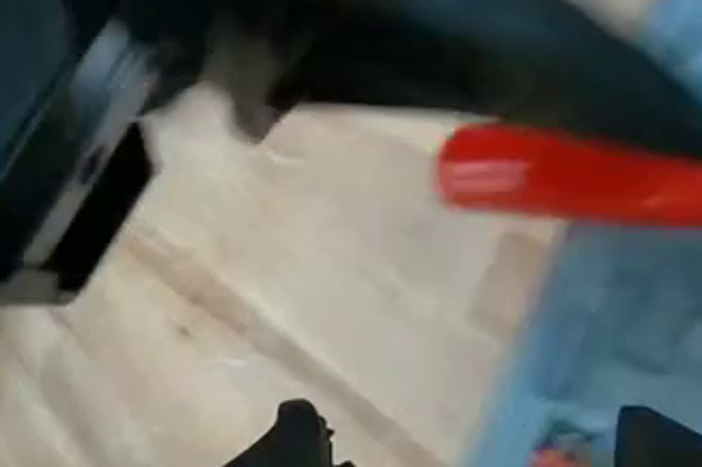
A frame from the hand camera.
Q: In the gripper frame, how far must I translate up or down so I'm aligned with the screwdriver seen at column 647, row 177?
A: 0.034 m up.
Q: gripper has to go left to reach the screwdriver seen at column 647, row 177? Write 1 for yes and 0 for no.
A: 0
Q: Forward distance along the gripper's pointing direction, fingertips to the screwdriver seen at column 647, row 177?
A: Approx. 0.044 m.
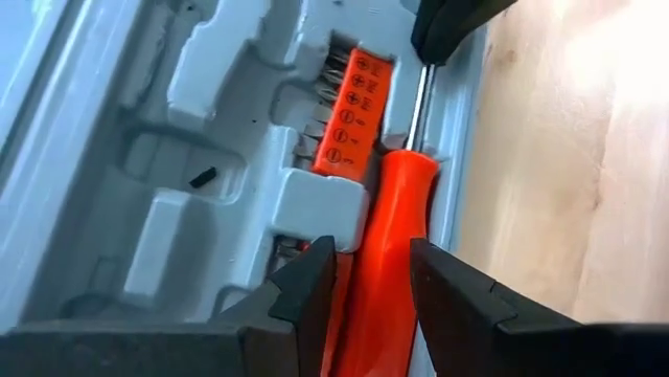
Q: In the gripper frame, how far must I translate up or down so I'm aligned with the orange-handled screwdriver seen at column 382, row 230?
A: 0.005 m up.
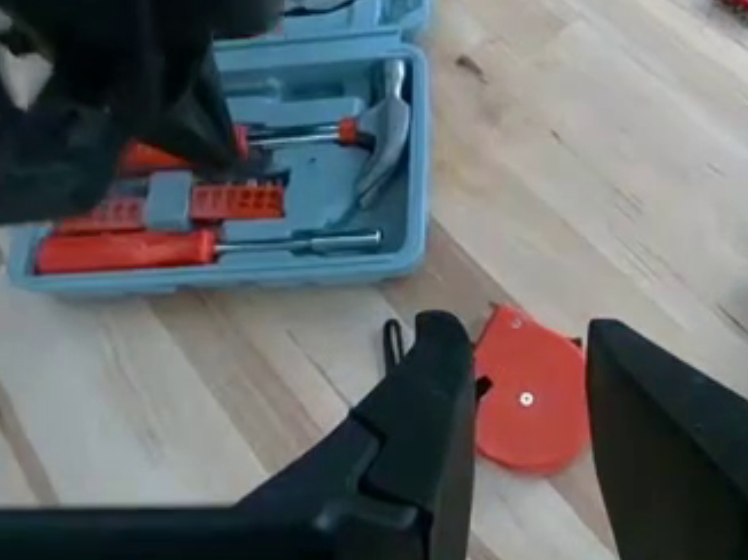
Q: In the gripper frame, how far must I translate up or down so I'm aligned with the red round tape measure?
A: 0.119 m down.
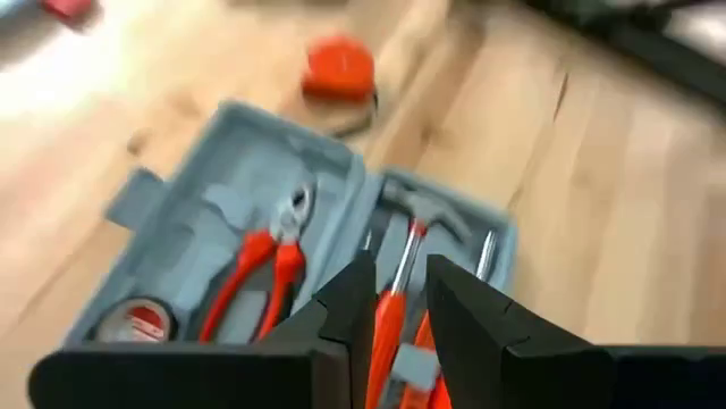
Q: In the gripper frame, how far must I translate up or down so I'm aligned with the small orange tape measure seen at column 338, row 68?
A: 0.060 m up.
